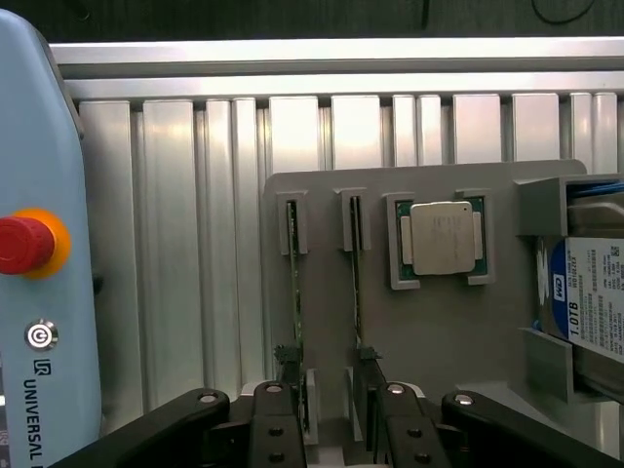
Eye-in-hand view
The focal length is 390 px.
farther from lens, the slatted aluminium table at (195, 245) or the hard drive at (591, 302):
slatted aluminium table
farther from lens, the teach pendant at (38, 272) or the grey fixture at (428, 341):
grey fixture
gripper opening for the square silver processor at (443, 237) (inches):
1.5
